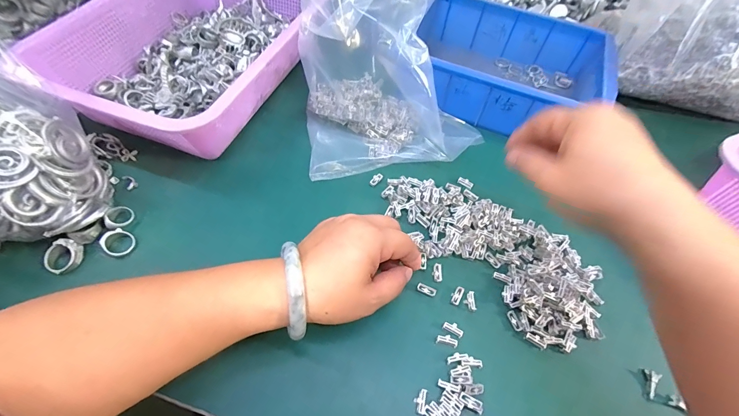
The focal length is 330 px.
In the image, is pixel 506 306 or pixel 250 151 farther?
pixel 250 151

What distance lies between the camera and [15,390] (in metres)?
0.18

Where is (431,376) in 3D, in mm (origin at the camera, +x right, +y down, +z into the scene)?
(48, 131, 256)

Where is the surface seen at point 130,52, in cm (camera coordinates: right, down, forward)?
(-28.9, -18.8, 40.0)

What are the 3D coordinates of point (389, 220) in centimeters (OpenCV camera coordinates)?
(1.7, 1.0, 26.7)

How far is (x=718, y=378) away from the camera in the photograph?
0.532 feet

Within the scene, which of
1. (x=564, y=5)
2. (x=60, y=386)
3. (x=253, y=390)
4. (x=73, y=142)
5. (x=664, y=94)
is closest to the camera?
(x=60, y=386)

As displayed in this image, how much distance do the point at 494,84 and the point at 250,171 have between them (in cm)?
28.9

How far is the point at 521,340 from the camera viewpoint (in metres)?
0.28

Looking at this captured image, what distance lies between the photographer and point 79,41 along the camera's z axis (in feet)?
1.15

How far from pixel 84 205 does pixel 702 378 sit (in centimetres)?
44.2

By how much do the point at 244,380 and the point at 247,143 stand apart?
245 mm

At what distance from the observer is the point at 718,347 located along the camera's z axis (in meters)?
0.16

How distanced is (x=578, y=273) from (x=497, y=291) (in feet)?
0.27

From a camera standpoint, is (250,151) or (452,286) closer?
(452,286)

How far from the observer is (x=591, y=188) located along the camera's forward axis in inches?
7.24

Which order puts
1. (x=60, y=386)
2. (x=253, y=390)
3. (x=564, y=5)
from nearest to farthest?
(x=60, y=386) < (x=253, y=390) < (x=564, y=5)

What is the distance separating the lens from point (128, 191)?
1.078ft

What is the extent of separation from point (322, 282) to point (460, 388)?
13.3 cm

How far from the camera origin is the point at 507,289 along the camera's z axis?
29.5 cm

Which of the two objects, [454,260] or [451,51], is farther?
[451,51]

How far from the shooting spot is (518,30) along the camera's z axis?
0.46 metres

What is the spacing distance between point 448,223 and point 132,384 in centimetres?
27.4
